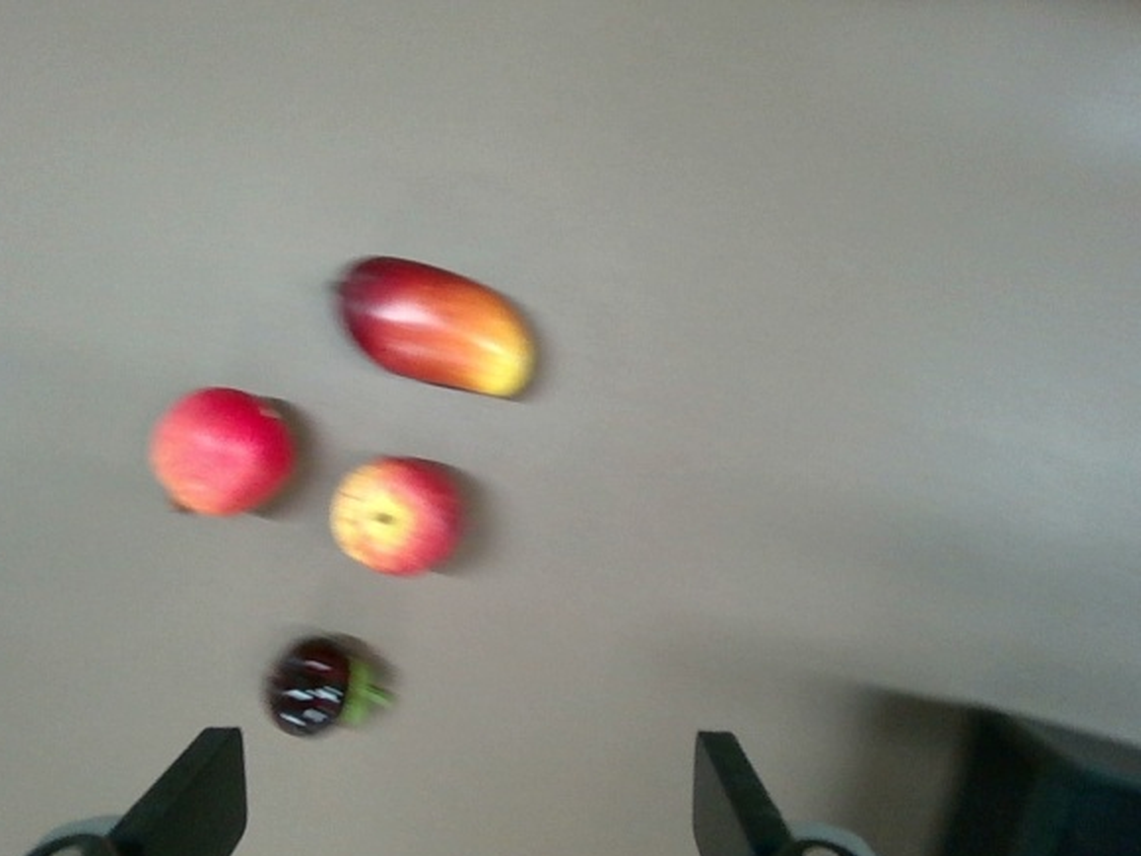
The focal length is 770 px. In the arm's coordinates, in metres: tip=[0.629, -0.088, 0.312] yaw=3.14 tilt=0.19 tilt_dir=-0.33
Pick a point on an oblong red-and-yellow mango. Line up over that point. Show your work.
Oblong red-and-yellow mango: pixel (442, 326)
Where the gripper would land: (590, 566)
Error right in the image ≈ -0.075 m
Error up in the image ≈ 0.142 m
Image right, in the arm's axes = (cos(yaw), sin(yaw)) = (cos(3.14), sin(3.14)) = (-1.000, 0.002)
Image up, in the arm's axes = (-sin(yaw), cos(yaw)) = (-0.002, -1.000)
Move = error right × image right + error up × image up = -0.075 × (-1.000, 0.002) + 0.142 × (-0.002, -1.000) = (0.075, -0.142) m
Goal = tip + move = (0.629, -0.088) + (0.075, -0.142) = (0.704, -0.230) m
Length of the move = √(0.075² + (-0.142)²) = 0.161 m
Already lined up (within 0.02 m)? 0.161 ≥ 0.02, so no
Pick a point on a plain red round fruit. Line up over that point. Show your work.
Plain red round fruit: pixel (221, 450)
Where the gripper would land: (590, 566)
Error right in the image ≈ -0.210 m
Error up in the image ≈ 0.077 m
Image right, in the arm's axes = (cos(yaw), sin(yaw)) = (cos(3.14), sin(3.14)) = (-1.000, 0.002)
Image up, in the arm's axes = (-sin(yaw), cos(yaw)) = (-0.002, -1.000)
Move = error right × image right + error up × image up = -0.210 × (-1.000, 0.002) + 0.077 × (-0.002, -1.000) = (0.210, -0.077) m
Goal = tip + move = (0.629, -0.088) + (0.210, -0.077) = (0.839, -0.165) m
Length of the move = √(0.210² + (-0.077)²) = 0.224 m
Already lined up (within 0.02 m)? 0.224 ≥ 0.02, so no
